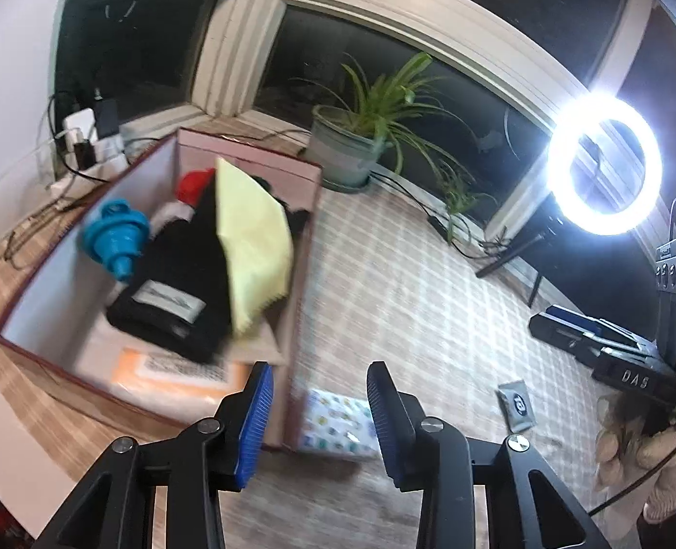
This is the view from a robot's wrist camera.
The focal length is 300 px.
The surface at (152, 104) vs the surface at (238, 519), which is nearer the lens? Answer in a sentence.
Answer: The surface at (238, 519) is nearer.
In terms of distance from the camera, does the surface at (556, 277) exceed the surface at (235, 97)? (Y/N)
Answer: Y
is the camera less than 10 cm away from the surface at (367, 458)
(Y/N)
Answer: N
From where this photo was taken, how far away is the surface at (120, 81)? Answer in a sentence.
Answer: The camera is 31.7 cm from the surface at (120, 81).
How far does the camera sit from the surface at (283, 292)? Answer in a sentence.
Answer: I'd estimate 21.6 cm.
